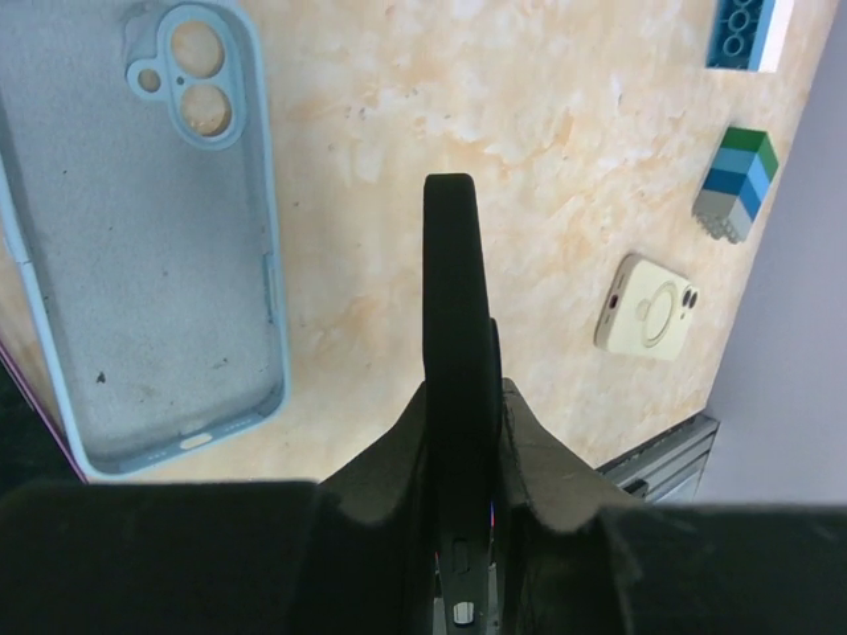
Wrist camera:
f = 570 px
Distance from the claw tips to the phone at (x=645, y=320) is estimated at 34.5 cm.
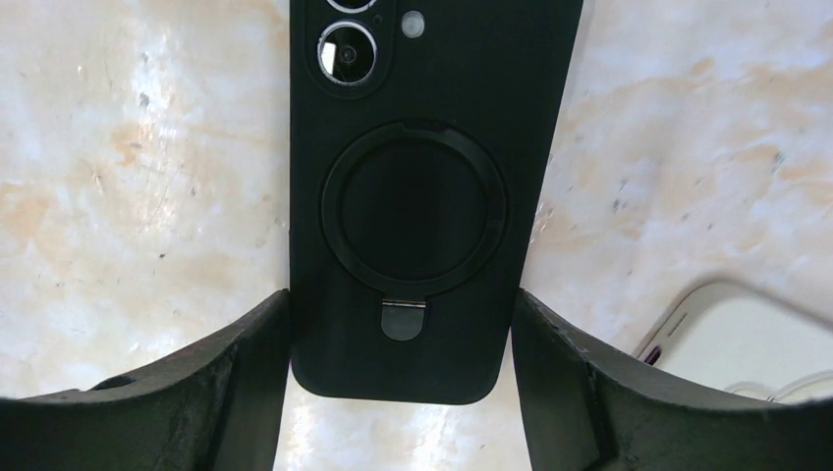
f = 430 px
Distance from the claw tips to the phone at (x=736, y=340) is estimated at 12.0 cm.
